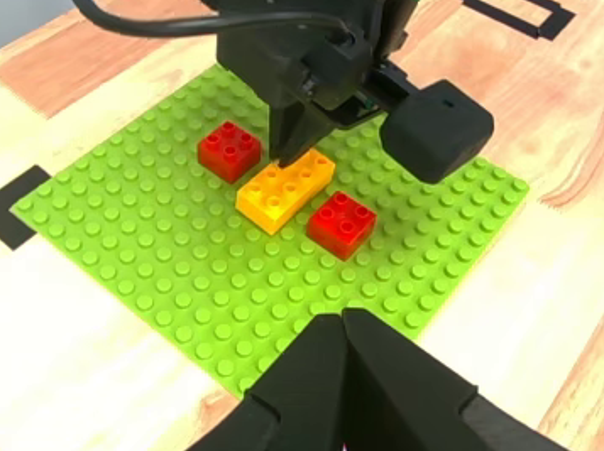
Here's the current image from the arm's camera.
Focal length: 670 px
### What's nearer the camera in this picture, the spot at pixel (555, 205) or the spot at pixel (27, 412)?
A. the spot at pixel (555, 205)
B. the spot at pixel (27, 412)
B

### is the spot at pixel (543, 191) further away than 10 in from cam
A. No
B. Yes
B

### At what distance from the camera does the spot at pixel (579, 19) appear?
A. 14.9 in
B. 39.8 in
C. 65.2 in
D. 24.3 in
D

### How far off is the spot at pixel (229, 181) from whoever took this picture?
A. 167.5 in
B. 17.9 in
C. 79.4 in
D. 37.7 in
B

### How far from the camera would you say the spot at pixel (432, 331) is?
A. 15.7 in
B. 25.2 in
A

